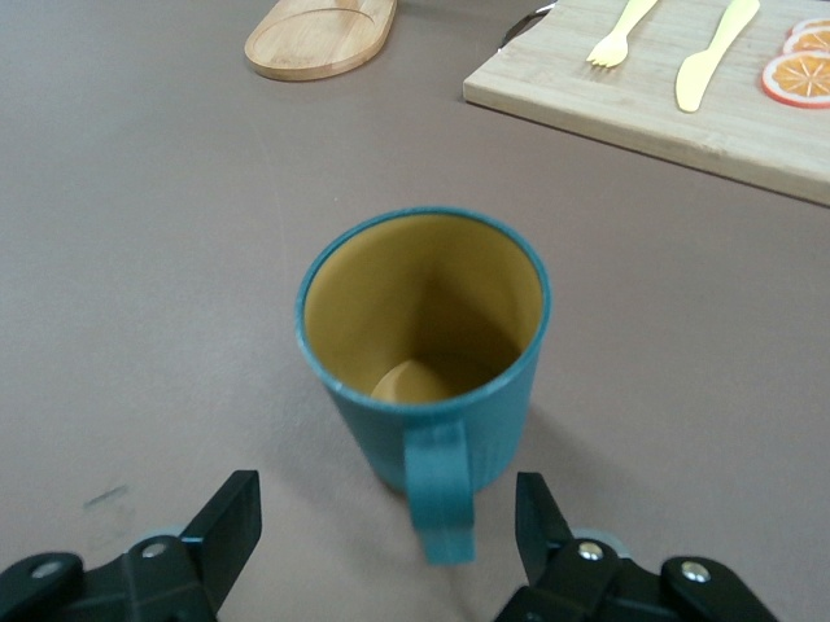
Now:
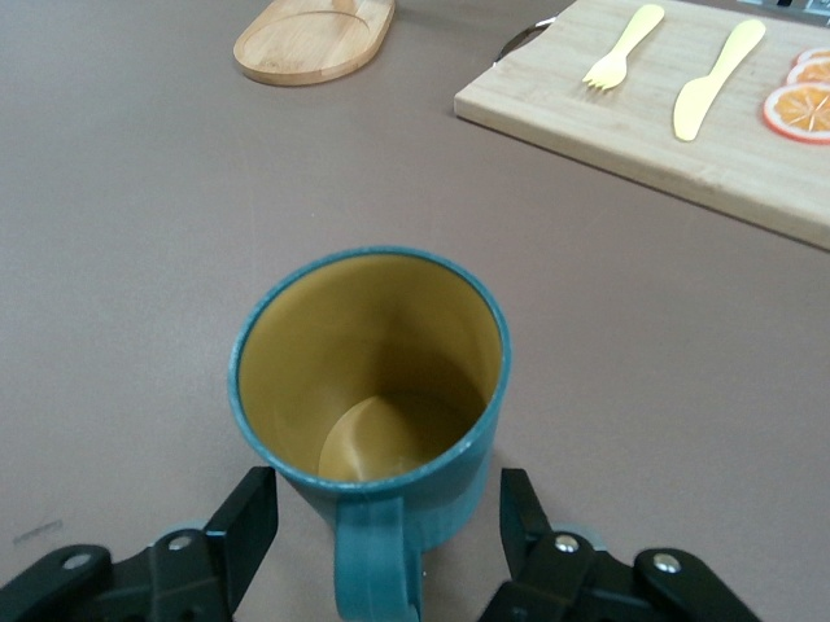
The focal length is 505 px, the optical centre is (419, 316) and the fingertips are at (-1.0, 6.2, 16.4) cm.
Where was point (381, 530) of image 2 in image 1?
[447, 449]
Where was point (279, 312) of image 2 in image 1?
[333, 269]
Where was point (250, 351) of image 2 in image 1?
[311, 302]
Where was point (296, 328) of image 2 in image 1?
[346, 286]
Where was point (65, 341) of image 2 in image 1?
[109, 326]
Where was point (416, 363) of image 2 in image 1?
[452, 323]
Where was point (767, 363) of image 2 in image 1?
[778, 313]
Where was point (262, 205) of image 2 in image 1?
[286, 192]
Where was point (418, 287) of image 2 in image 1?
[458, 244]
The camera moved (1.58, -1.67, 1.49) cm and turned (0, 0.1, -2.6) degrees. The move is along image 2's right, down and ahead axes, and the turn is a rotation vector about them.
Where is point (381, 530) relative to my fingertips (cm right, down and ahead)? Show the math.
Same point in image 1: (447, 449)
Lens distortion: small
Corrected for the turn = (447, 449) rotated by (0, -0.1, 2.6) degrees = (440, 450)
Shift in y = 450 - 530 = -80 px
Pixels from centre = 450 - 316 = 134 px
Depth = (focal length · move down - pixels from centre · move ahead) / shift = (505 · (-1.67) - 134 · 1.49) / (-80) = (-843.35 - 199.66) / (-80) = -1043.01 / (-80) = 13.0 cm
Right of the camera = (x - centre x) · depth / focal length = (381 - 419) · 13.0 / 505 = -1.0 cm
Down from the camera = (y - centre y) · depth / focal length = (530 - 316) · 13.0 / 505 = 5.5 cm
From the fingertips = (right, down, depth) - fingertips = (-1.0, 5.5, 13.0) - (-1.0, 6.2, 16.4) = (0.0, -0.7, -3.4) cm
Is that point where the fingertips would close? maybe
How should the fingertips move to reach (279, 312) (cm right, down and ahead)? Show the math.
Same point in image 1: (333, 269)
Lens distortion: small
Corrected for the turn = (333, 269) rotated by (0, -0.1, 2.6) degrees = (334, 265)
Shift in x = 334 - 279 = 55 px
Pixels from centre = 334 - 419 = -85 px
Depth = (focal length · move right - pixels from centre · move ahead) / shift = (505 · 1.58 - (-85) · 1.49) / 55 = (797.9 - (-126.65)) / 55 = 924.55 / 55 = 16.8 cm
Right of the camera = (x - centre x) · depth / focal length = (279 - 419) · 16.8 / 505 = -4.7 cm
Down from the camera = (y - centre y) · depth / focal length = (312 - 316) · 16.8 / 505 = -0.1 cm
From the fingertips = (right, down, depth) - fingertips = (-4.7, -0.1, 16.8) - (-1.0, 6.2, 16.4) = (-3.7, -6.3, 0.4) cm
Is that point where the fingertips would close? no
